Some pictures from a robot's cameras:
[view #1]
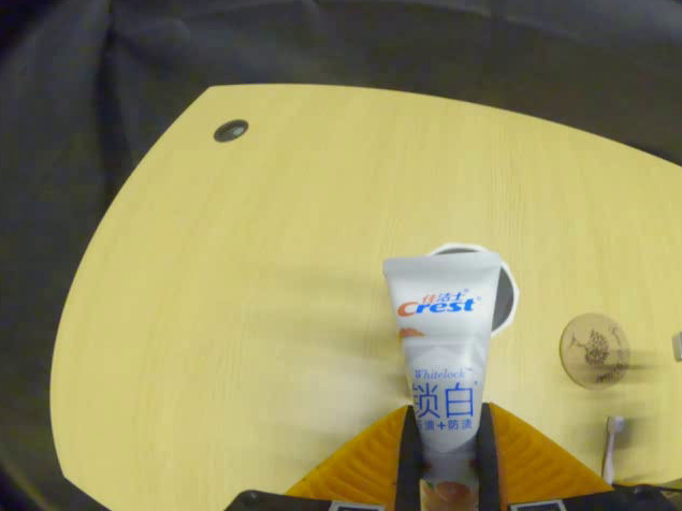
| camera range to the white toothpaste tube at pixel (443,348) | 104 mm |
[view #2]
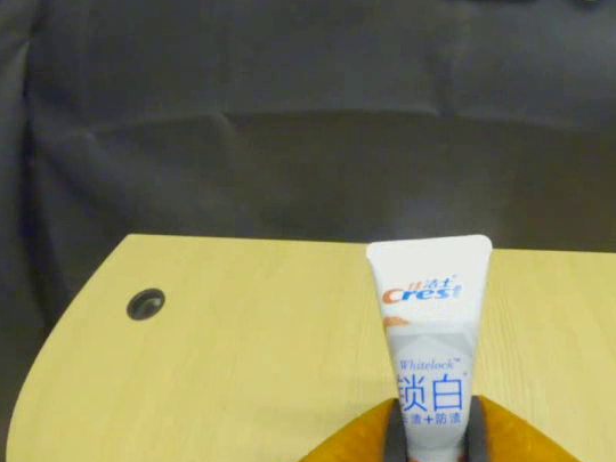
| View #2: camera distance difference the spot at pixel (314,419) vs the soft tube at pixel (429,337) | 195 mm |
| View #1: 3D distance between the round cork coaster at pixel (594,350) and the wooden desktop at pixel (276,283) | 376 mm |
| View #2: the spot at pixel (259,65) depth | 464 mm |
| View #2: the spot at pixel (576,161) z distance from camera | 383 mm |
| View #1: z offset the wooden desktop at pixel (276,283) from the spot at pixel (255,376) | 54 mm |
